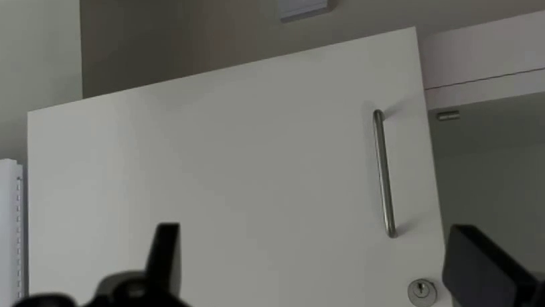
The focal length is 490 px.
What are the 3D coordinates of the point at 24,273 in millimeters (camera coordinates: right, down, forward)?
(-285, 137, 531)

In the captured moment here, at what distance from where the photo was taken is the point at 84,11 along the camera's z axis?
2.418ft

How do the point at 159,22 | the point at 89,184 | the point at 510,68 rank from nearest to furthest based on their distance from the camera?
the point at 510,68, the point at 89,184, the point at 159,22

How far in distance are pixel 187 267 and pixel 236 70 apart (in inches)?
7.87

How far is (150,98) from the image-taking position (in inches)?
20.51

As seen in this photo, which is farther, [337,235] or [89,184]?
[89,184]

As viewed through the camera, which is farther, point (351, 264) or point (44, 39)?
point (44, 39)

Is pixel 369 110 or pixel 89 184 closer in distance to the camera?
pixel 369 110

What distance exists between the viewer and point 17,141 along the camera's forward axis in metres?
0.725

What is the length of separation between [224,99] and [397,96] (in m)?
0.162

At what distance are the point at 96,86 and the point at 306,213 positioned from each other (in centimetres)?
44.7

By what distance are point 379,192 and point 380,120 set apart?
0.199ft

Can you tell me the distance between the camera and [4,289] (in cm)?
52.7

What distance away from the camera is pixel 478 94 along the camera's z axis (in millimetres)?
414

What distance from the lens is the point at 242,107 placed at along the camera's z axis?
1.571ft

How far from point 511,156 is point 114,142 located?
48.8cm

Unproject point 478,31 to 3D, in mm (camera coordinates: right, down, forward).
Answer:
(163, -97, 423)

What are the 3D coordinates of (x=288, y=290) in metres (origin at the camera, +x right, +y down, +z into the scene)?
(0.014, 0.121, 0.430)

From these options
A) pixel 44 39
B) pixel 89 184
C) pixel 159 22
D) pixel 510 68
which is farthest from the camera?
pixel 159 22

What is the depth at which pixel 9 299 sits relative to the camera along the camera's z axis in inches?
20.57

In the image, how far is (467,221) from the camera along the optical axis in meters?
0.657

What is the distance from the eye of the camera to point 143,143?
510 millimetres

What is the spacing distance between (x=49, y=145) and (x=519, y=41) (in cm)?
47.7
